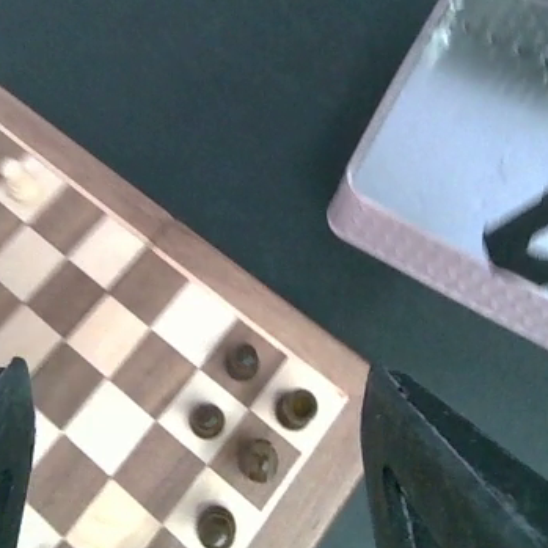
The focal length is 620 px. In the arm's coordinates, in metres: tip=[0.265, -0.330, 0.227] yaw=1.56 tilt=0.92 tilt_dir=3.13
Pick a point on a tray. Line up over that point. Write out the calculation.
Tray: at (518, 84)
Spot straight below the gripper: (202, 467)
Gap right in the image ≈ 0.196 m
Gap up in the image ≈ 0.220 m
Image right, in the arm's axes = (cos(yaw), sin(yaw)) = (cos(1.56), sin(1.56)) = (0.011, 1.000)
Image up, in the arm's axes = (-sin(yaw), cos(yaw)) = (-1.000, 0.011)
Move = gap right · image right + gap up · image up = 0.196 · (0.011, 1.000) + 0.220 · (-1.000, 0.011) = (-0.218, 0.198) m
Goal = tip + move = (0.265, -0.330) + (-0.218, 0.198) = (0.047, -0.132) m
Distance to move = √((-0.218)² + 0.198²) = 0.294 m
Lined up to begin with (within 0.02 m)? 0.294 ≥ 0.02, so no
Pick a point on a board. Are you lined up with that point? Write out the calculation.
Board: at (96, 288)
Spot straight below the gripper: (202, 467)
Gap right in the image ≈ -0.053 m
Gap up in the image ≈ 0.081 m
Image right, in the arm's axes = (cos(yaw), sin(yaw)) = (cos(1.56), sin(1.56)) = (0.011, 1.000)
Image up, in the arm's axes = (-sin(yaw), cos(yaw)) = (-1.000, 0.011)
Move = gap right · image right + gap up · image up = -0.053 · (0.011, 1.000) + 0.081 · (-1.000, 0.011) = (-0.082, -0.052) m
Goal = tip + move = (0.265, -0.330) + (-0.082, -0.052) = (0.183, -0.382) m
Distance to move = √((-0.082)² + (-0.052)²) = 0.097 m
Lined up (within 0.02 m)? 0.097 ≥ 0.02, so no
